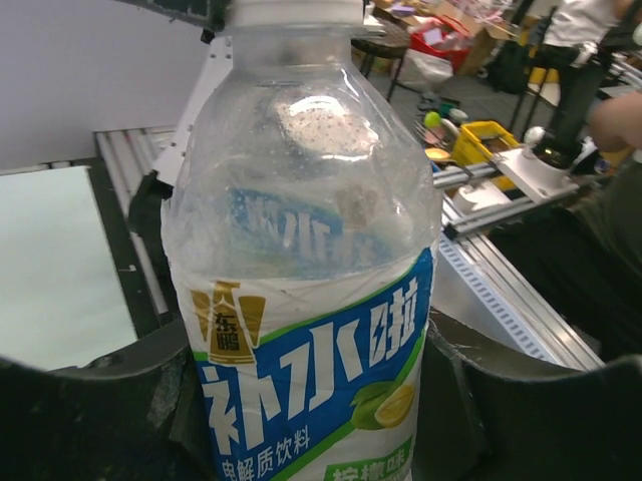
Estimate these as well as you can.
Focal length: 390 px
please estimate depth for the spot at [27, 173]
589 mm
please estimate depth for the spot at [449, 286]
660 mm
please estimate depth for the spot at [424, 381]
99 mm
